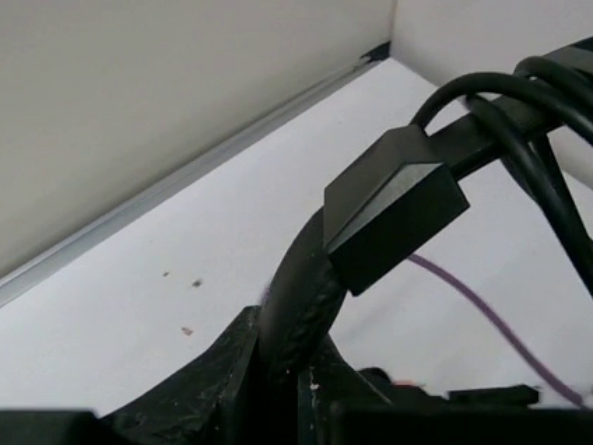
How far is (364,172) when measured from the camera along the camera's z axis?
0.316 ft

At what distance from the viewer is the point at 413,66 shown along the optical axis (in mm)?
991

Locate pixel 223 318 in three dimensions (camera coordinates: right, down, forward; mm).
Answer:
(-93, 123, 695)

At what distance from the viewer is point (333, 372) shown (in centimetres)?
9.9

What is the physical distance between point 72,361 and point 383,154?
2.183 ft

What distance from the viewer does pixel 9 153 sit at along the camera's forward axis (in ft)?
2.103

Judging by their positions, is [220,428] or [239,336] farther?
[239,336]

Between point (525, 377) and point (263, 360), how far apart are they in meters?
0.623

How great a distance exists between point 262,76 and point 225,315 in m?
0.374

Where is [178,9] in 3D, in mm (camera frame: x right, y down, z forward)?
(-140, -252, 671)

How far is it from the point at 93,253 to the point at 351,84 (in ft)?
1.647

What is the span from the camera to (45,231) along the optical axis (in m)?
0.754

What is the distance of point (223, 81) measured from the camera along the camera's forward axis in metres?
0.801

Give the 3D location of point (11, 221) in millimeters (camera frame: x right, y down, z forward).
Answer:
(-364, 0, 706)

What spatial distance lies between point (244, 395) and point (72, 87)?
0.622 m

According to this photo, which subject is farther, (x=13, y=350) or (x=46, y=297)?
(x=46, y=297)

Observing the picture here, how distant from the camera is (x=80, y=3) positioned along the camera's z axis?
23.09 inches

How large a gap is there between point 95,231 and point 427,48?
0.612m

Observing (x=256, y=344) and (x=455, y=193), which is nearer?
(x=455, y=193)

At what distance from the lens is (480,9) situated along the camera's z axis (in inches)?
31.99

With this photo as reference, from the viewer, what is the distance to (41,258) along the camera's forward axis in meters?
0.760

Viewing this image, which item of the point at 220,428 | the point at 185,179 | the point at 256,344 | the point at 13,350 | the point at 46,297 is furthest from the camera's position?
the point at 185,179

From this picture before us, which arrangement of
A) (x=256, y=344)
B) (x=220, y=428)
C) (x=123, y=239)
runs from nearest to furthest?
(x=220, y=428) → (x=256, y=344) → (x=123, y=239)
